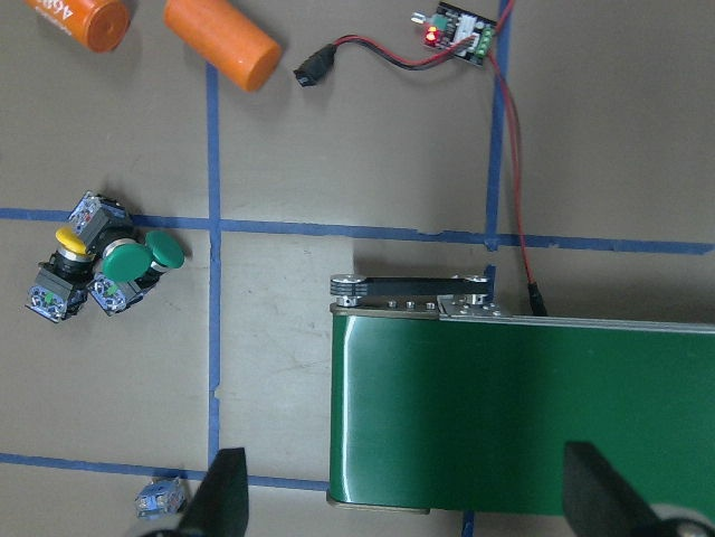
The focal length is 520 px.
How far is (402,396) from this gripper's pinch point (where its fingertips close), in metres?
0.234

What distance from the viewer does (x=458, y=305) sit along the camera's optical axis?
409 mm

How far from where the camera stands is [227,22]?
1.278 ft

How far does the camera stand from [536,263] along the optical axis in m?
0.445

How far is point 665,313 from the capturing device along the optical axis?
44.7 centimetres

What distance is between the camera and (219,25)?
1.279ft

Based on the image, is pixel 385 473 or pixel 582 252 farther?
pixel 582 252

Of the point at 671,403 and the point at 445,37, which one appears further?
the point at 445,37

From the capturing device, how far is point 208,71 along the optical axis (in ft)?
1.435

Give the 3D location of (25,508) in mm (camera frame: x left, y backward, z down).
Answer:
(334, -509, 239)

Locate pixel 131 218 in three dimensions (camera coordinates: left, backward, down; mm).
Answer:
(202, -453, -43)

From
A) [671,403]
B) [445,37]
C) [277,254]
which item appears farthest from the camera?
[277,254]

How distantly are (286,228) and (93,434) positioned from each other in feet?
0.901

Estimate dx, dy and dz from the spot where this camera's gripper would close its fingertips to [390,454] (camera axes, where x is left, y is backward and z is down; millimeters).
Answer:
(-10, -238, 86)

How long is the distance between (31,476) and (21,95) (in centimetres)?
35.9

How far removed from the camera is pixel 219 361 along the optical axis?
0.475 m

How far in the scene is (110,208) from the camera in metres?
0.434

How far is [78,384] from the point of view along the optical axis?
0.486m

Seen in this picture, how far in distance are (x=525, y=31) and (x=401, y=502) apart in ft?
1.272

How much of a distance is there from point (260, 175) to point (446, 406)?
0.807ft

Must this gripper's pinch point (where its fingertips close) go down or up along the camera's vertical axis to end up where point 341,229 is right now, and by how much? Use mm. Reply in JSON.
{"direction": "up", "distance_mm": 91}

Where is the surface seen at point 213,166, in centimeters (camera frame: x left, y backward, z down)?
(12.9, -44.9, -8.8)

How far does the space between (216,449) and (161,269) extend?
0.179 metres

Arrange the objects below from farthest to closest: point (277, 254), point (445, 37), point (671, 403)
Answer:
point (277, 254), point (445, 37), point (671, 403)

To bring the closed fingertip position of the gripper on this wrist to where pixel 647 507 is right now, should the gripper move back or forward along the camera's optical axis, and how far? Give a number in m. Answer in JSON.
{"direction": "back", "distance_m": 0.051}

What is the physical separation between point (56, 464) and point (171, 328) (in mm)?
185
